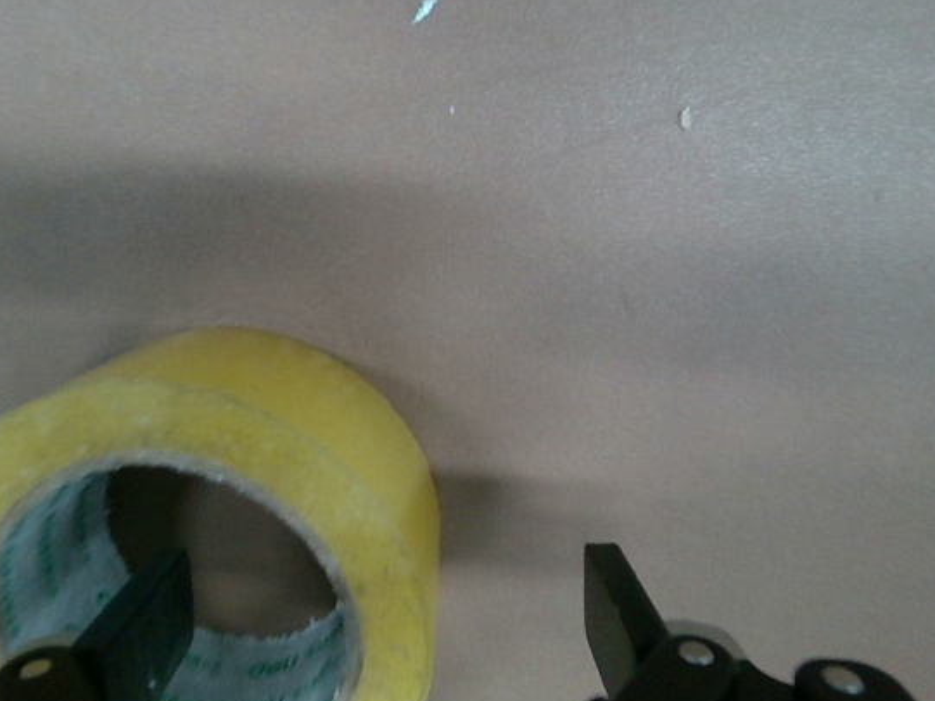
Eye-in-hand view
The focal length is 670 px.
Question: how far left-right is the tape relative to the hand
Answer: 2.4cm to the left

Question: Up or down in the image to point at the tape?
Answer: up

